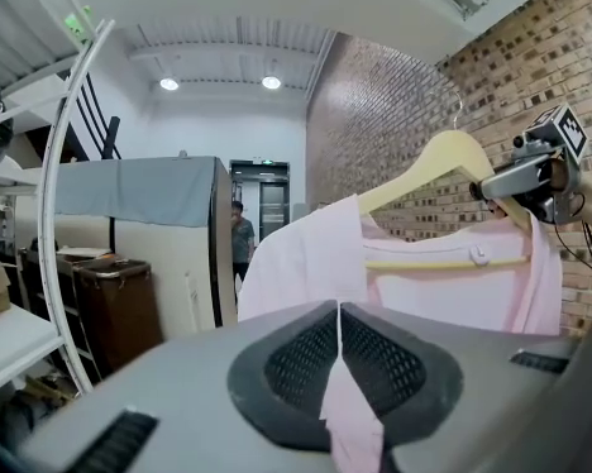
Input: Tell me how far into the scene point x=386, y=216 sits, measured from the camera. Answer in feet.
Output: 6.2
Input: Tell me how far into the scene point x=224, y=205 sits, measured from the camera. Answer in feet.
Output: 6.1
Input: Tell me how far into the scene point x=386, y=115 sits, measured from the camera. Answer in feet.
Output: 5.4
